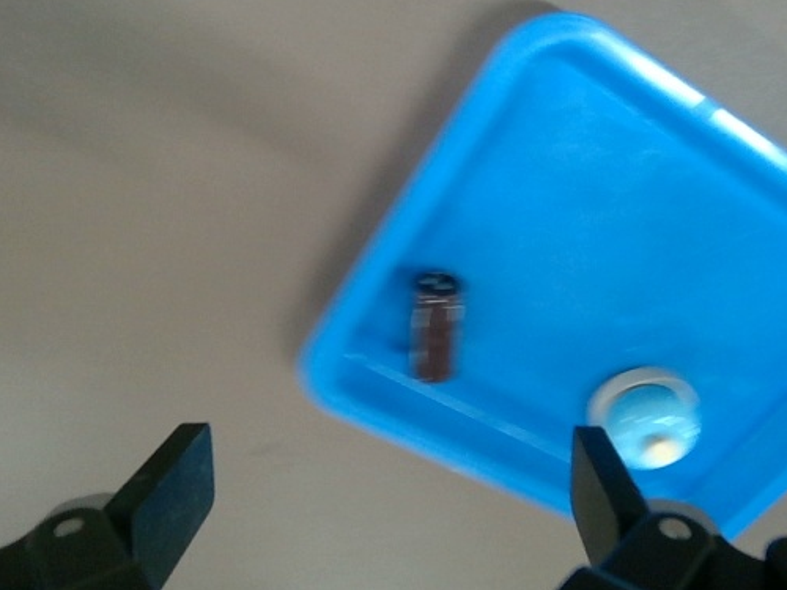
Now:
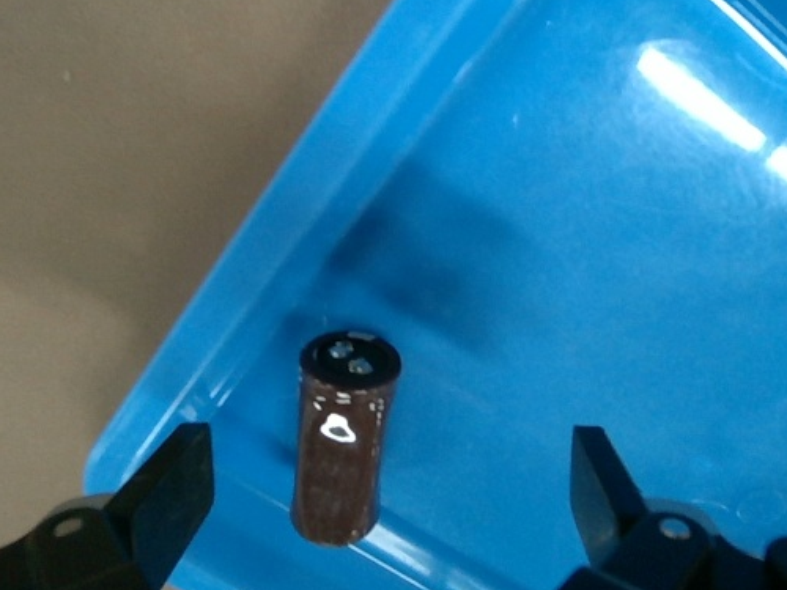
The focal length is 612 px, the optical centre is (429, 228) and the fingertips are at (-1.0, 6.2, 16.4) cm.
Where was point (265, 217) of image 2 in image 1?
[386, 224]
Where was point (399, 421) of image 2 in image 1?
[464, 314]
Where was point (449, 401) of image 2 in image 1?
[486, 303]
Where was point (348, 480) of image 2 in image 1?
[441, 346]
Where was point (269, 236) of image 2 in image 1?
[389, 231]
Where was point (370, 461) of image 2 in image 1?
[451, 336]
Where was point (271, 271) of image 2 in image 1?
[388, 248]
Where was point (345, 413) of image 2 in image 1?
[438, 310]
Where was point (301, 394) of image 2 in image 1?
[412, 304]
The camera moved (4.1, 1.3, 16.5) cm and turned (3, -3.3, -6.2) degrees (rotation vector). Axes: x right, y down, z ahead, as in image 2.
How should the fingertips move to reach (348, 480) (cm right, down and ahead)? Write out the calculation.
Same point in image 1: (441, 346)
Lens distortion: small
Without the rotation = (441, 346) rotated by (-3, 3.3, 6.2) degrees = (462, 382)
Parallax in x = 462 - 348 = 114 px
Pixels from centre = 462 - 429 = 33 px
Depth = (focal length * move right - pixels from centre * move ahead) / parallax = (612 * 4.1 - 33 * 16.5) / 114 = (2509.2 - 544.5) / 114 = 1964.7 / 114 = 17.2 cm
Right of the camera = (x - centre x) * depth / focal length = (348 - 429) * 17.2 / 612 = -2.3 cm
Down from the camera = (y - centre y) * depth / focal length = (480 - 228) * 17.2 / 612 = 7.1 cm
From the fingertips = (right, down, depth) - fingertips = (-2.3, 7.1, 17.2) - (-1.0, 6.2, 16.4) = (-1.3, 0.9, 0.8) cm
Would closing now pinch that exact spot? maybe
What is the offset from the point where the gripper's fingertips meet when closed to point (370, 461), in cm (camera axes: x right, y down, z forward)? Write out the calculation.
Same point in image 1: (451, 336)
Lens distortion: small
Without the rotation = (451, 336) rotated by (-3, 3.3, 6.2) degrees = (473, 373)
Parallax in x = 473 - 370 = 103 px
Pixels from centre = 473 - 429 = 44 px
Depth = (focal length * move right - pixels from centre * move ahead) / parallax = (612 * 4.1 - 44 * 16.5) / 103 = (2509.2 - 726) / 103 = 1783.2 / 103 = 17.3 cm
Right of the camera = (x - centre x) * depth / focal length = (370 - 429) * 17.3 / 612 = -1.7 cm
Down from the camera = (y - centre y) * depth / focal length = (461 - 228) * 17.3 / 612 = 6.6 cm
From the fingertips = (right, down, depth) - fingertips = (-1.7, 6.6, 17.3) - (-1.0, 6.2, 16.4) = (-0.7, 0.4, 0.9) cm
Would closing now pinch that exact spot? maybe
